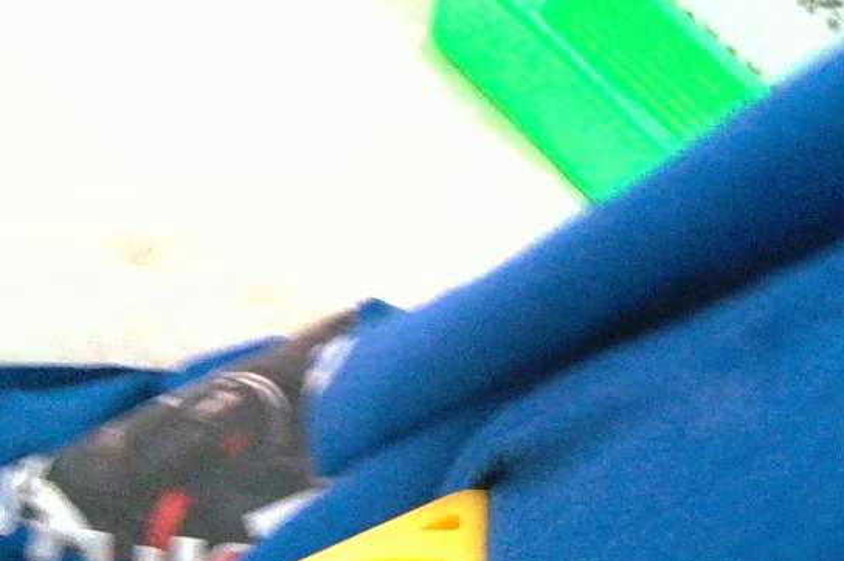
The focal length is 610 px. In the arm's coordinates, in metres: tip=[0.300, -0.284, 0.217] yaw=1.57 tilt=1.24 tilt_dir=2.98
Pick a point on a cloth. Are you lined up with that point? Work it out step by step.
Cloth: at (756, 275)
Where the gripper would land, going straight down: (491, 525)
Gap right in the picture: about 0.023 m
Gap up in the picture: about 0.026 m
Picture right, in the arm's axes = (cos(yaw), sin(yaw)) = (cos(1.57), sin(1.57)) = (0.001, 1.000)
Picture up, in the arm's axes = (-sin(yaw), cos(yaw)) = (-1.000, 0.001)
Move = gap right * picture right + gap up * picture up = 0.023 * (0.001, 1.000) + 0.026 * (-1.000, 0.001) = (-0.026, 0.023) m
Goal = tip + move = (0.300, -0.284) + (-0.026, 0.023) = (0.274, -0.261) m
Length of the move = sqrt((-0.026)^2 + 0.023^2) = 0.035 m
Lined up (within 0.02 m)? 0.035 >= 0.02, so no
